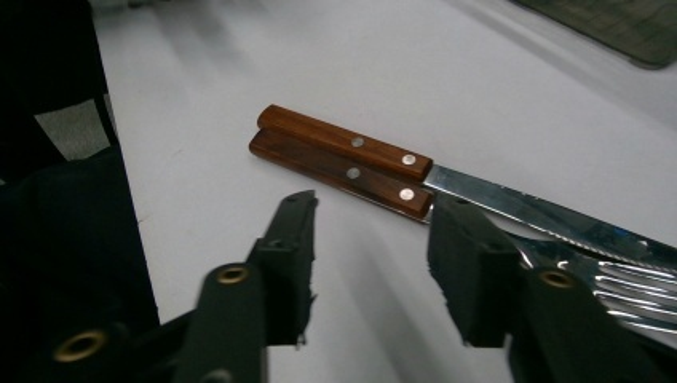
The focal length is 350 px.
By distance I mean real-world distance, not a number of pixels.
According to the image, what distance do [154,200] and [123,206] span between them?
13.0 cm

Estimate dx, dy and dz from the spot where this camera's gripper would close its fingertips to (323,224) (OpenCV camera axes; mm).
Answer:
(-16, 8, 46)

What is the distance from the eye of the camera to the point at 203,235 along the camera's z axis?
16.5 cm

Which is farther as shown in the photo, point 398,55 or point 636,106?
point 398,55

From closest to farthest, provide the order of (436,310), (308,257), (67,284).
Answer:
(308,257) → (436,310) → (67,284)

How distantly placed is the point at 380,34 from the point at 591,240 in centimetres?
17.5

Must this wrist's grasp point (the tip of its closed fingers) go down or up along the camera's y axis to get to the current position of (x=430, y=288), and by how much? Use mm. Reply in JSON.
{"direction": "down", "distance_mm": 31}

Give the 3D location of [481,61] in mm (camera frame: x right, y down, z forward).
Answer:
(84, -76, 202)

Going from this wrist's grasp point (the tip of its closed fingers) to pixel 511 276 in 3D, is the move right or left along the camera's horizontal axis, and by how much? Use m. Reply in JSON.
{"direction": "right", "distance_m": 0.026}

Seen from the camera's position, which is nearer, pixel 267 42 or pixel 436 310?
pixel 436 310

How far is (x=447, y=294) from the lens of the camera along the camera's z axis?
3.33 inches

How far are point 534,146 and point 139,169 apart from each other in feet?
0.685

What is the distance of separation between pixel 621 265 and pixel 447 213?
0.290 ft

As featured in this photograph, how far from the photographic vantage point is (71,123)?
1192mm

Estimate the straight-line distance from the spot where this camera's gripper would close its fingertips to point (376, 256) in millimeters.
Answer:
39

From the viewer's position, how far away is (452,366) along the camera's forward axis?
118mm

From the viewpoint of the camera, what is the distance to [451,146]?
0.562 ft

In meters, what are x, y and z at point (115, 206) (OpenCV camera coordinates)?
(-0.183, 0.013, 0.284)

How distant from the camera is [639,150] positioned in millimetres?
153

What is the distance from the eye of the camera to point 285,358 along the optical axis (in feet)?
0.420

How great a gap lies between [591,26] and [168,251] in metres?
0.254

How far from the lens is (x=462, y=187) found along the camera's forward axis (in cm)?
15.1

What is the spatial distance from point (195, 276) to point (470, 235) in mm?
124

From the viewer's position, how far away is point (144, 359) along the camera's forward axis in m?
0.062

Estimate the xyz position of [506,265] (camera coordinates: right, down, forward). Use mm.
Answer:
(33, 15, 68)

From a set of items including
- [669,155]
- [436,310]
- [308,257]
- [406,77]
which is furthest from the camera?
[406,77]

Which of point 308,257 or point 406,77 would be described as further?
point 406,77
